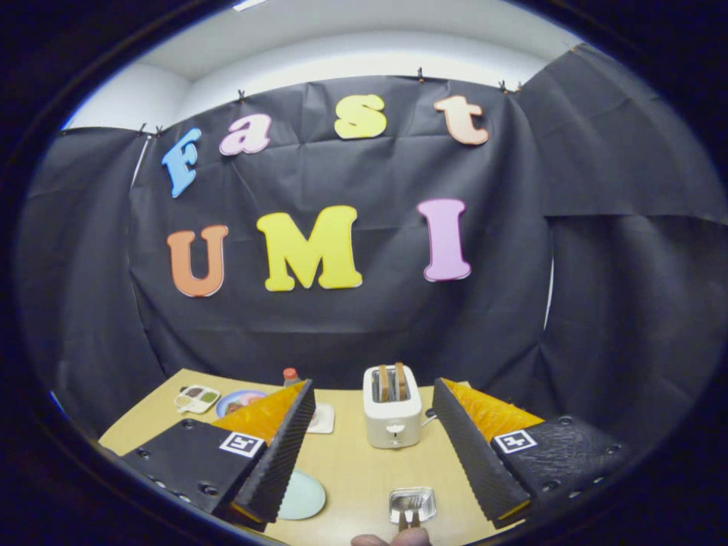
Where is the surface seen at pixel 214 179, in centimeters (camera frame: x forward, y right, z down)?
(78.6, -61.6, -44.0)

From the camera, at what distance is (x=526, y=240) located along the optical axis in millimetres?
721

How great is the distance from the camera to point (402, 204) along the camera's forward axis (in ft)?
2.595

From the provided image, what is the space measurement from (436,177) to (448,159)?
0.342ft

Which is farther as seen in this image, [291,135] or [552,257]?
[291,135]

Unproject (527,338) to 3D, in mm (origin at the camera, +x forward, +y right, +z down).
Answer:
(745, 619, 285)

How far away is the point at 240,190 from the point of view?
0.796 meters

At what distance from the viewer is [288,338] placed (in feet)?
2.714

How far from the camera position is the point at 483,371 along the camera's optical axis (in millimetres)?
798

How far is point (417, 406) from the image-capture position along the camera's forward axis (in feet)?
1.386

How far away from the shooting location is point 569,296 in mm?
607

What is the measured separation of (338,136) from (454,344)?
0.984 metres

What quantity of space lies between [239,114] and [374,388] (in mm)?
1300

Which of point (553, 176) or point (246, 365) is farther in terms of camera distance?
point (246, 365)

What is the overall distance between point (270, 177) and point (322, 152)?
0.216 m

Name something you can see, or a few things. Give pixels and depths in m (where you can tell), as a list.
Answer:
- blue plate (240, 400): 0.603 m
- compartment tray (196, 397): 0.567 m
- pale green plate (302, 497)
- white toaster (393, 414): 0.408 m
- wire cutlery holder (412, 505)
- orange-capped bottle (290, 375): 0.498 m

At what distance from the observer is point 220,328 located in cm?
82.9

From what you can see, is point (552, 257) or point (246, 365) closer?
point (552, 257)
